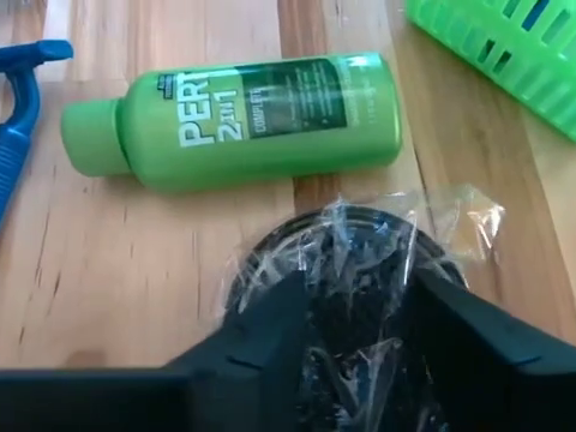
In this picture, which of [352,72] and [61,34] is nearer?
[352,72]

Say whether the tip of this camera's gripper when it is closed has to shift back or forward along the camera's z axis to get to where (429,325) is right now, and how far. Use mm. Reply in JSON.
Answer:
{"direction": "back", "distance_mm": 20}

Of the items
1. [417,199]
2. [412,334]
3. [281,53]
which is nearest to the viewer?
[412,334]

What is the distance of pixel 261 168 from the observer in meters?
0.112

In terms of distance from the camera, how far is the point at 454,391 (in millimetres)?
76

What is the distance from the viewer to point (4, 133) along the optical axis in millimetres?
126

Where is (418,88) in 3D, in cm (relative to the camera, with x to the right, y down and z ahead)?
(4.8, -4.7, 13.8)

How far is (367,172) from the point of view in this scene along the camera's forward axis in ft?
0.419

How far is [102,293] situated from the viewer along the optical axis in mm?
119

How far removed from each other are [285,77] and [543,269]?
9.9 centimetres

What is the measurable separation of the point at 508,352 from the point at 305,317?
47 millimetres

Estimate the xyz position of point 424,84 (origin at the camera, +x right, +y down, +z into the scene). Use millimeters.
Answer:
(50, -48, 139)

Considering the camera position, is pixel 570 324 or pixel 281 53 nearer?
pixel 570 324

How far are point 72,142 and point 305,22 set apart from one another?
0.093 meters

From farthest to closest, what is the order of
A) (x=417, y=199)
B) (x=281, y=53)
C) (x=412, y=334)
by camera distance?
1. (x=281, y=53)
2. (x=417, y=199)
3. (x=412, y=334)

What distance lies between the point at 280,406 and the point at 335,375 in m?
0.027

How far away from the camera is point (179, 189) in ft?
0.377

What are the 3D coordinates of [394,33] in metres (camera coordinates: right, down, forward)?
(0.041, -0.071, 0.147)

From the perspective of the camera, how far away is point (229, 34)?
148 millimetres

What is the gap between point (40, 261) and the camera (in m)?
0.123

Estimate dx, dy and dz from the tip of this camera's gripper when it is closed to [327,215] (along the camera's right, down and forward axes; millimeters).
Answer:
(-10, -19, 4)

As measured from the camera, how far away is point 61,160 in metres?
0.133

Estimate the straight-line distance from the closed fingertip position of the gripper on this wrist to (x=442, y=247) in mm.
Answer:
27

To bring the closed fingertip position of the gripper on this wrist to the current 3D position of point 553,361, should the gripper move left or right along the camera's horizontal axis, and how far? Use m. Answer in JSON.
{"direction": "right", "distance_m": 0.019}

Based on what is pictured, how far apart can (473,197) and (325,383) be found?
76 millimetres

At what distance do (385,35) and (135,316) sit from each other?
0.131 meters

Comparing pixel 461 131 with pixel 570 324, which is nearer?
pixel 570 324
